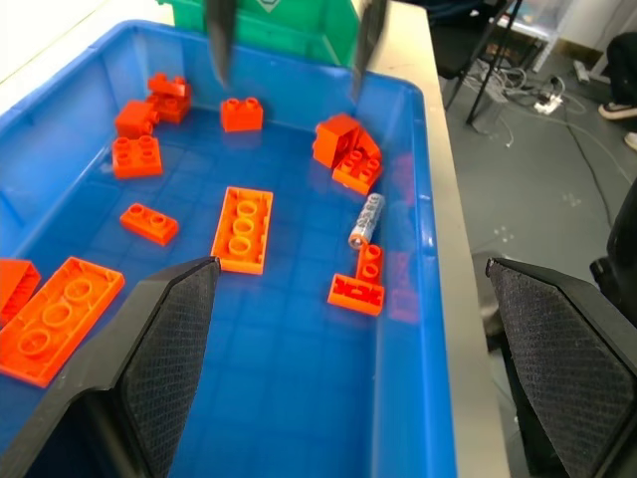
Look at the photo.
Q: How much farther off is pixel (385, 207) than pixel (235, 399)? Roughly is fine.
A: 8 centimetres
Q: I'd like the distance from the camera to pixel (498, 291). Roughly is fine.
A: 10 centimetres
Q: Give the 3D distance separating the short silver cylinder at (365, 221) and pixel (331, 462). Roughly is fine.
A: 14 centimetres
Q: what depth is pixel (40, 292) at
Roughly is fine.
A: 19 centimetres
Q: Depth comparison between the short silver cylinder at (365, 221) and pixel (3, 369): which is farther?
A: the short silver cylinder at (365, 221)
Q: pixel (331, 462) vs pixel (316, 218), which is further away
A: pixel (316, 218)
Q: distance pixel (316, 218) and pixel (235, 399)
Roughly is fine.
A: 13 centimetres
